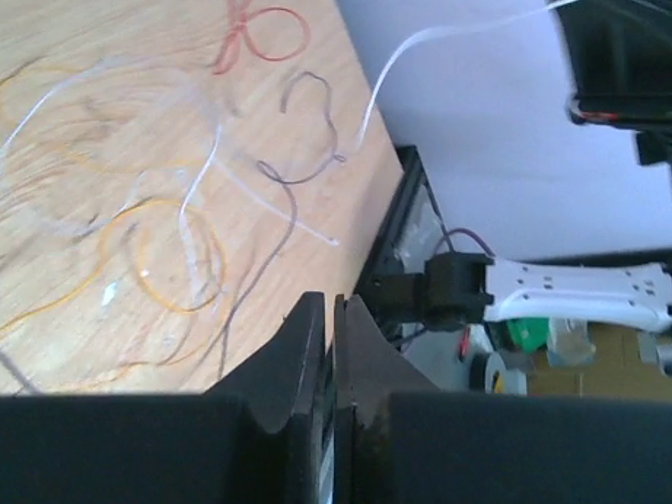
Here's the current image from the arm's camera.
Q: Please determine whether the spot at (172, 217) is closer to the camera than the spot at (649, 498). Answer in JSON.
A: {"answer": false}
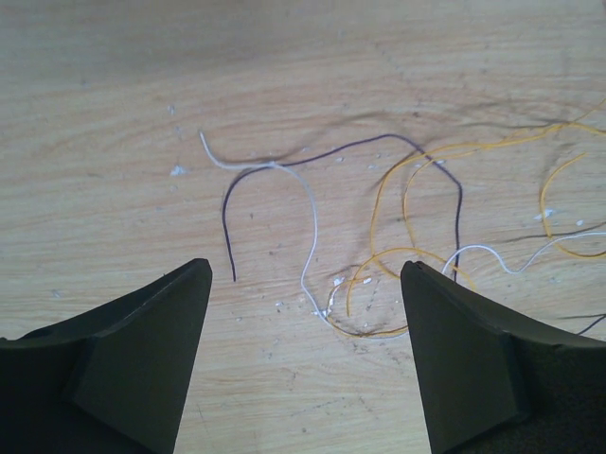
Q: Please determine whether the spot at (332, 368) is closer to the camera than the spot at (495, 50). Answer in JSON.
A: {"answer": false}
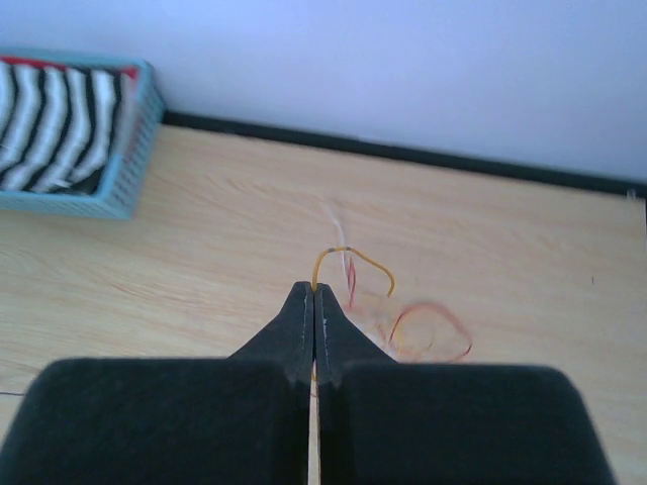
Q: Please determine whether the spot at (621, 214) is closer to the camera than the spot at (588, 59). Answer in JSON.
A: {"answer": false}
